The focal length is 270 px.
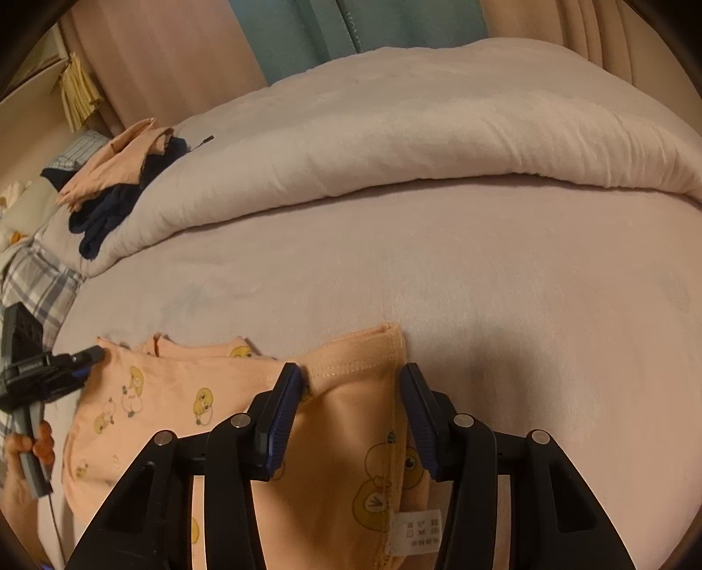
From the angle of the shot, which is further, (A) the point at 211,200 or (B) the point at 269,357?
(A) the point at 211,200

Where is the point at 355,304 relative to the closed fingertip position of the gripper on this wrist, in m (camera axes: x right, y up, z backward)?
(0.002, 0.032, -0.034)

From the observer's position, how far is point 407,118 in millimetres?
166

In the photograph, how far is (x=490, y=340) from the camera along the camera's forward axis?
0.406 ft

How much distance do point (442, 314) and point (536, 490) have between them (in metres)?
0.106

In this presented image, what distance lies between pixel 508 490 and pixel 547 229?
0.165 metres

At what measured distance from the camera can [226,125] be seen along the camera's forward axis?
1.501ft

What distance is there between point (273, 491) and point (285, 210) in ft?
0.784

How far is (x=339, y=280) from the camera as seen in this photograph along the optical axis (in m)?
0.179

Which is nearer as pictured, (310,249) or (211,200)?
(310,249)

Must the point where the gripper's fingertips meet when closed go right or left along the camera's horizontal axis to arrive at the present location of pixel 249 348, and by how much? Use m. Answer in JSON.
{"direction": "left", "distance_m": 0.066}

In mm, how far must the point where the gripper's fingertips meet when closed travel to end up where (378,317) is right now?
39

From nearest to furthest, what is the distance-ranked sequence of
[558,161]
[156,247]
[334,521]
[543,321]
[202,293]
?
[334,521] → [543,321] → [558,161] → [202,293] → [156,247]

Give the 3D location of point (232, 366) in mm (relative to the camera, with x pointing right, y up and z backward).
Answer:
(-71, -41, -149)

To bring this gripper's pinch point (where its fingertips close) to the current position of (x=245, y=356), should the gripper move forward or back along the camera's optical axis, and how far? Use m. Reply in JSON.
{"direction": "forward", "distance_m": 0.025}

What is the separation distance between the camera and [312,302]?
17.6cm

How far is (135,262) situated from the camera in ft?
1.169

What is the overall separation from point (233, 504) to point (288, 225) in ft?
0.747

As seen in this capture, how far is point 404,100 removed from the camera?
0.597 ft

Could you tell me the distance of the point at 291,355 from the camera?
0.512 ft

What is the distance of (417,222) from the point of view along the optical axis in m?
0.189

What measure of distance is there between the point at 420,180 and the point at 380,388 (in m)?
0.182

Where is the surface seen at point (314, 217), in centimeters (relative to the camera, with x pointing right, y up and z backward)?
(-3.1, 7.1, -23.1)

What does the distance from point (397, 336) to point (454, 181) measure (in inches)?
6.15

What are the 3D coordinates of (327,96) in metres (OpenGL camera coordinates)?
(-0.036, 0.325, -0.345)

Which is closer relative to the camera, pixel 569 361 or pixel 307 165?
pixel 569 361

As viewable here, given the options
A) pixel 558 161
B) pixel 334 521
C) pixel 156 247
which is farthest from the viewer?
pixel 156 247
